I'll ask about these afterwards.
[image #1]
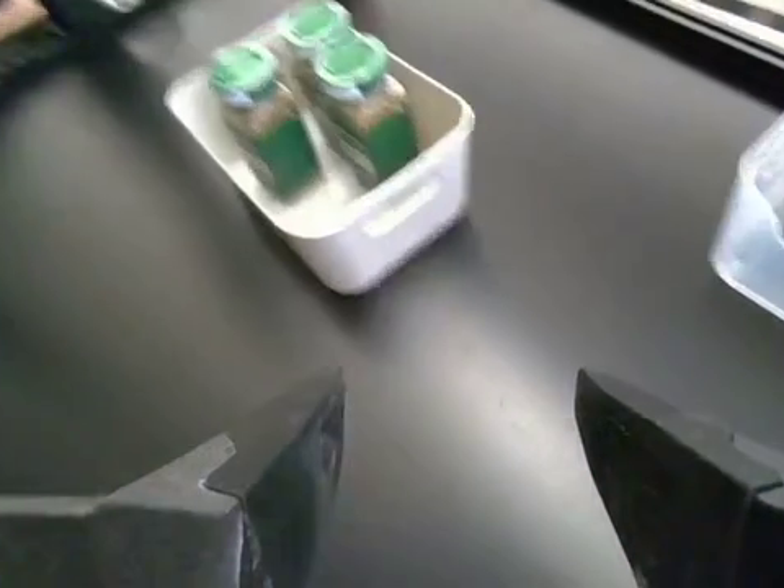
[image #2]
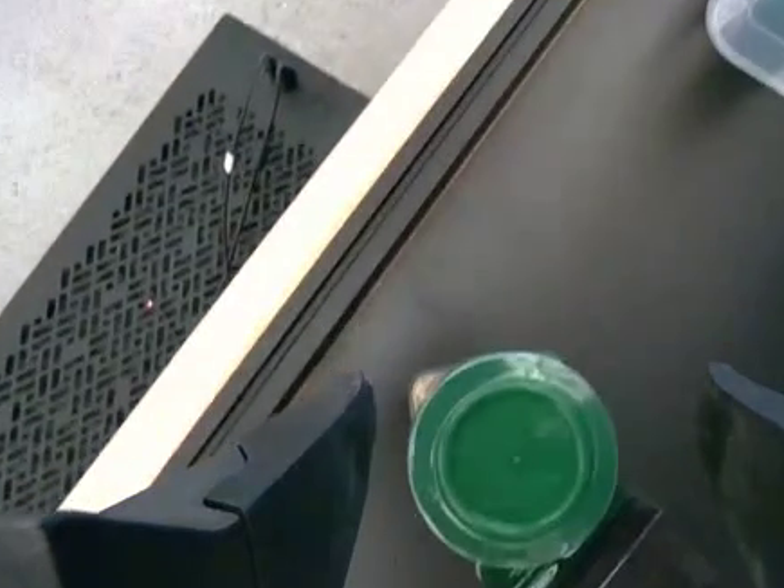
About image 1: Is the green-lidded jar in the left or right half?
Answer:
left
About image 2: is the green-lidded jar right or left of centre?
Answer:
right
